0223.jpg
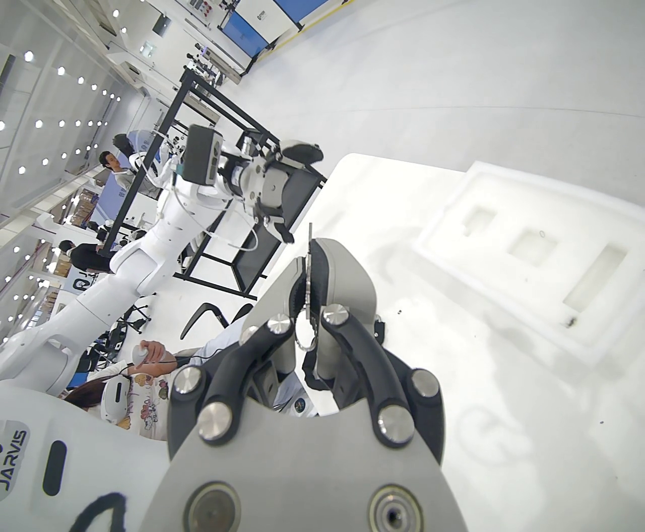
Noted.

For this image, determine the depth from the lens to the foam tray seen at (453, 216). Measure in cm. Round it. About 44 cm
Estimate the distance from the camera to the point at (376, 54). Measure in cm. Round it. About 209 cm
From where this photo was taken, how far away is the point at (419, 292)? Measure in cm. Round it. About 47 cm
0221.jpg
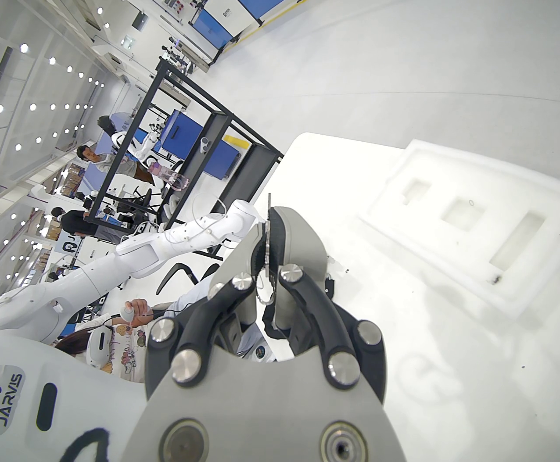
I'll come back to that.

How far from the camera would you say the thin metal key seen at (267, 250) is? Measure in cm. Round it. About 12 cm
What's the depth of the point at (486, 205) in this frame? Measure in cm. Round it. About 33 cm
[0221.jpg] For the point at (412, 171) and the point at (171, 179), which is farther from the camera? The point at (171, 179)
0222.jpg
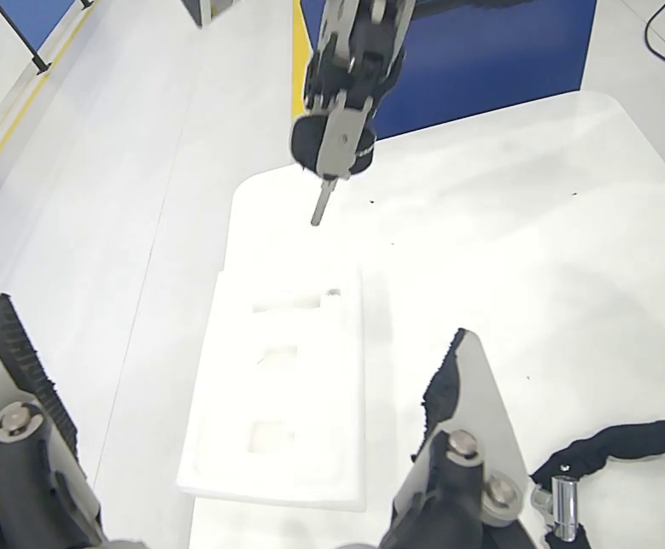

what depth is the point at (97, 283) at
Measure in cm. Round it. About 160 cm
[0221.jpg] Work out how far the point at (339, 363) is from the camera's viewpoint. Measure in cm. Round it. About 6 cm
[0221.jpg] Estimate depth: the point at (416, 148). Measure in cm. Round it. About 43 cm
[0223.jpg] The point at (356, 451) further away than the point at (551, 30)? No
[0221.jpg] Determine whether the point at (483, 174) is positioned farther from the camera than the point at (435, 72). No
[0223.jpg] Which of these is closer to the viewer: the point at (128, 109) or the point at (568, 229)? The point at (568, 229)
